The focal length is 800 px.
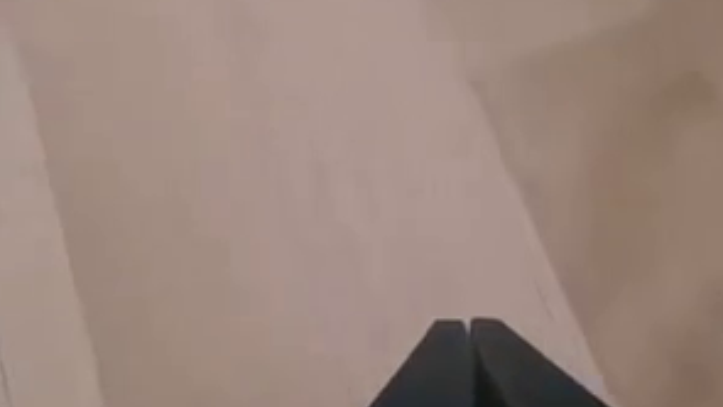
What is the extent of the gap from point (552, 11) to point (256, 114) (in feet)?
0.235

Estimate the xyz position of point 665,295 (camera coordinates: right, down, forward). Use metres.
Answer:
(0.061, 0.018, 0.156)

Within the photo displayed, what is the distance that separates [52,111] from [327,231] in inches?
2.73

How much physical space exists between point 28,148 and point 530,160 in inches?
4.33

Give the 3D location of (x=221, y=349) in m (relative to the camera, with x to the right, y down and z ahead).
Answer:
(-0.028, 0.029, 0.157)

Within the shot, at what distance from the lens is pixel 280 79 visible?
181 millimetres

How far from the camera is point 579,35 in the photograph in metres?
0.181

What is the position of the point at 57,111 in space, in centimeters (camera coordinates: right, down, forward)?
(-6.8, -2.0, 18.1)

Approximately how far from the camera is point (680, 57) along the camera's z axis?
0.177 m

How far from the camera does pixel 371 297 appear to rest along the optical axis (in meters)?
0.160

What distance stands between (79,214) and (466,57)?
0.091 m

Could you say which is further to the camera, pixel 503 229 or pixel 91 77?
pixel 91 77

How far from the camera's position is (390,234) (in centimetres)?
16.5

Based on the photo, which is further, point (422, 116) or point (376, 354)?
point (422, 116)

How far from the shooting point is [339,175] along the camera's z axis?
0.171 meters

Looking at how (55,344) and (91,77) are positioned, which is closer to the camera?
(55,344)

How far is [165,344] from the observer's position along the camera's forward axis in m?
0.159

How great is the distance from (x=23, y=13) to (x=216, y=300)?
8.8cm

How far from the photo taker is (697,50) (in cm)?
17.8

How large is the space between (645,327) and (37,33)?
151 millimetres

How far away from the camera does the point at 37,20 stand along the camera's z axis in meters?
0.192
